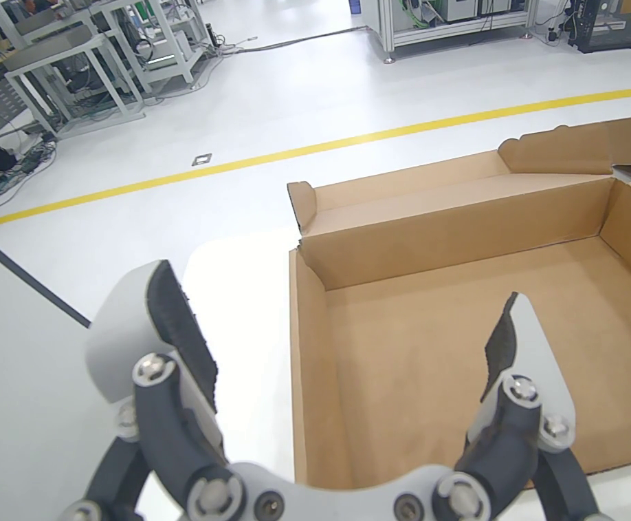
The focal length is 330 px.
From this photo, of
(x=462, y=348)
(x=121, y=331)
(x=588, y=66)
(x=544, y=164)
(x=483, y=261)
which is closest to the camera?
(x=121, y=331)

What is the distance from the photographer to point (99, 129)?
3.123 m

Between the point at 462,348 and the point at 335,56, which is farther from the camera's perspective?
the point at 335,56

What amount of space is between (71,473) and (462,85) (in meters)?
2.707

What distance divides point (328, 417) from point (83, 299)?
167.8 centimetres

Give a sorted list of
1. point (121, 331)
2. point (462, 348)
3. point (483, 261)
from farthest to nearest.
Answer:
1. point (483, 261)
2. point (462, 348)
3. point (121, 331)

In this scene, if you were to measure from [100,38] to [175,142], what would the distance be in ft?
4.501

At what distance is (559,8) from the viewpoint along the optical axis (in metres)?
2.309

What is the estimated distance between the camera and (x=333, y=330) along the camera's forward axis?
31.0 cm

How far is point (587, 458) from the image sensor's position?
19.4 centimetres

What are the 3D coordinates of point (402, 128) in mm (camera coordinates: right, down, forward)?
(528, -801, 1997)

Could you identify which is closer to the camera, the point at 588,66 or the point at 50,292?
the point at 50,292

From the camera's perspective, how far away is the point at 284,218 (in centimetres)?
163.9

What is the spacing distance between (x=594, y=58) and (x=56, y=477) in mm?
3403

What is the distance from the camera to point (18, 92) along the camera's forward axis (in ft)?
9.602

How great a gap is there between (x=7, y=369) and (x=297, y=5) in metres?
5.742

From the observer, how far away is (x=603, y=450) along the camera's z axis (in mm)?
194

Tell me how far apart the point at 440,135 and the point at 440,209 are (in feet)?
5.827

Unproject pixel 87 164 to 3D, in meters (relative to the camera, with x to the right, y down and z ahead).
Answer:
(-1.758, -0.737, 2.619)

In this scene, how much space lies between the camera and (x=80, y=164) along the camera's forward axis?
2651 millimetres

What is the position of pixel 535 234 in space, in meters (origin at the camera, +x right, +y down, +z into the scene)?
(0.221, -0.027, 0.314)

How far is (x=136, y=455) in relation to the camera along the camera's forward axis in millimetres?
75

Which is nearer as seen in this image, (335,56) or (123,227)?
(123,227)
